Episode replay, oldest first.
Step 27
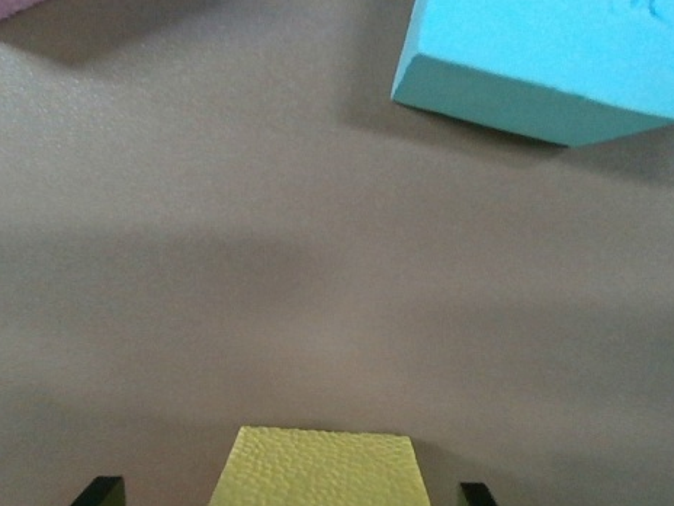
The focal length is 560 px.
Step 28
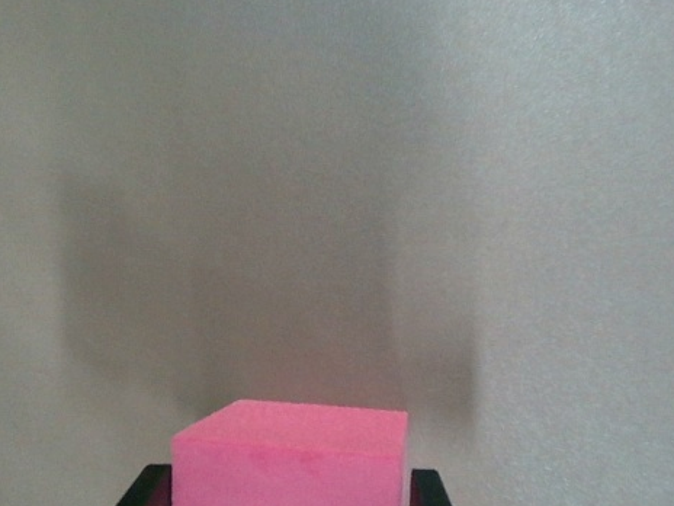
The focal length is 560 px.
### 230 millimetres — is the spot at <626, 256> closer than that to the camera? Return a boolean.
True

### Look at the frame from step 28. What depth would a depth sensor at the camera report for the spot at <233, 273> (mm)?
About 204 millimetres from the camera.

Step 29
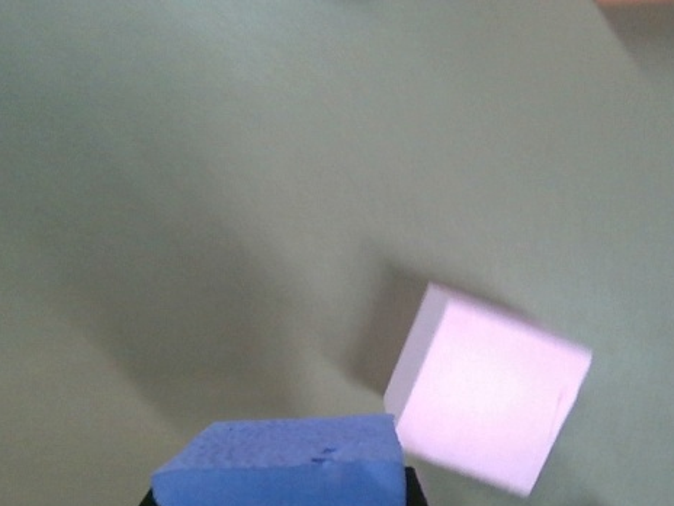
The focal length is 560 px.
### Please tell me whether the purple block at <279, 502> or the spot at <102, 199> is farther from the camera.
The spot at <102, 199> is further away.

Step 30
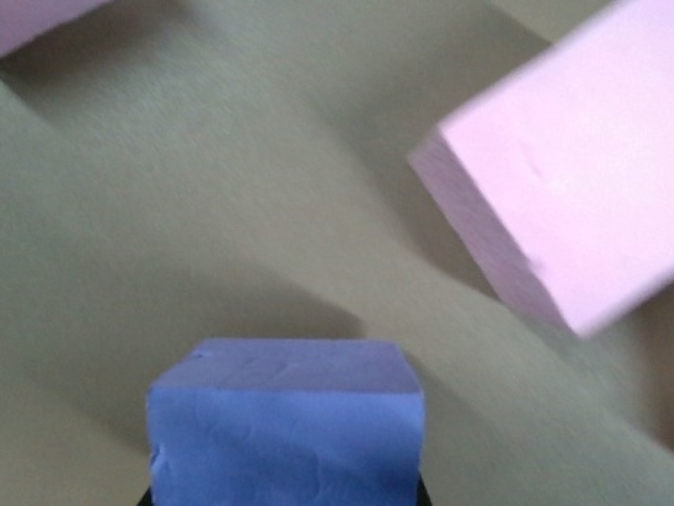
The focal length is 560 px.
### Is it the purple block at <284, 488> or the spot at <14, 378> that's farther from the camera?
My answer is the spot at <14, 378>.

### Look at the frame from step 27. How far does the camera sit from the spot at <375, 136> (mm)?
About 184 millimetres.

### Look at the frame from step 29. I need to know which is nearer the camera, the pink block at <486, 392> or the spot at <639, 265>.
That's the pink block at <486, 392>.

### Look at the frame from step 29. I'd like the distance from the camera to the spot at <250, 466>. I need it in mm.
I'd estimate 120 millimetres.

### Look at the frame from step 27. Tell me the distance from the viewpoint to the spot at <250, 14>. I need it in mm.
Estimated at 180 millimetres.

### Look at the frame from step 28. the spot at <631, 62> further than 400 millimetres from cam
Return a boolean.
False

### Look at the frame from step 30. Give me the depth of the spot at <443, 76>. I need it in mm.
It's 191 millimetres away.

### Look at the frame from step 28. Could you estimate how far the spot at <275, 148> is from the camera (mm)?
205 millimetres.

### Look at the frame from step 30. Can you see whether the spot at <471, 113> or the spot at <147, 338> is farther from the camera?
The spot at <147, 338>.

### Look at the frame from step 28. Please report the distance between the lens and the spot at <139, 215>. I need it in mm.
Roughly 211 millimetres.

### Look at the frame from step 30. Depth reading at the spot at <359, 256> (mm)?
Approximately 192 millimetres.

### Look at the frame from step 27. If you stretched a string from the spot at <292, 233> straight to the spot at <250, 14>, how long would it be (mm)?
Somewhere around 69 millimetres.

